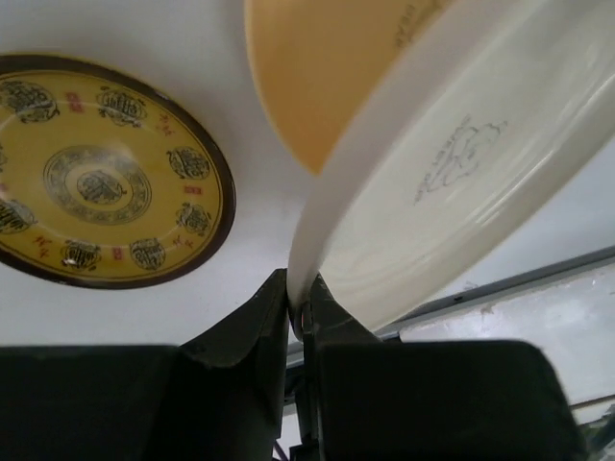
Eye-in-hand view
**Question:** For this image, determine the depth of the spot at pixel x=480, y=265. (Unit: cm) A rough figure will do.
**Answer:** About 33 cm.

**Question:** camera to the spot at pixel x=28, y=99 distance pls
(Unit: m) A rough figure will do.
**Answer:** About 0.17 m.

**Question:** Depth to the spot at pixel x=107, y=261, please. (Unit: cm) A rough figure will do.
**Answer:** About 24 cm.

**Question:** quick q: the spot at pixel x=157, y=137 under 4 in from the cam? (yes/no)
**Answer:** No.

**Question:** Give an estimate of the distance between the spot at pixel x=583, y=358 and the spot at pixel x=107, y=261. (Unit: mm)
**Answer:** About 609 mm.

